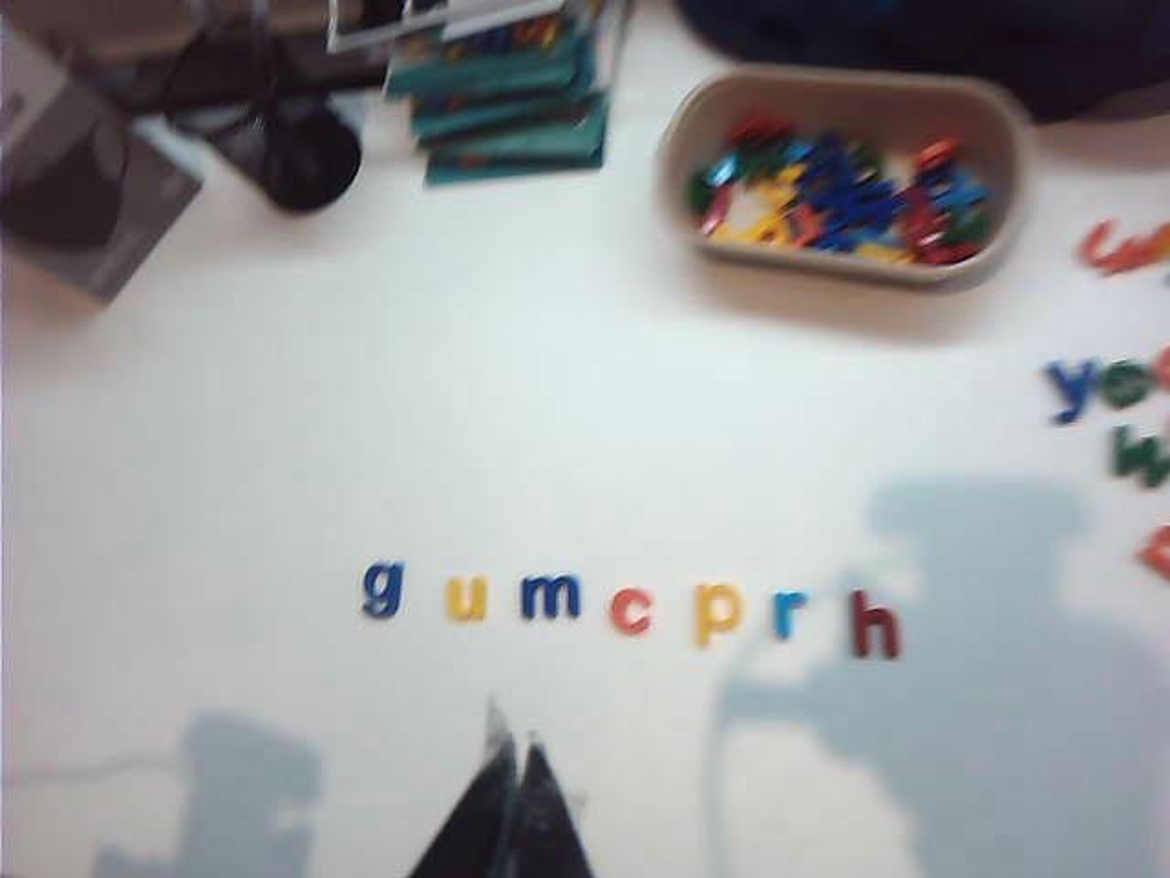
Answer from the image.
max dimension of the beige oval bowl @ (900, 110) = 7 inches
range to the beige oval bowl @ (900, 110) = 18 inches
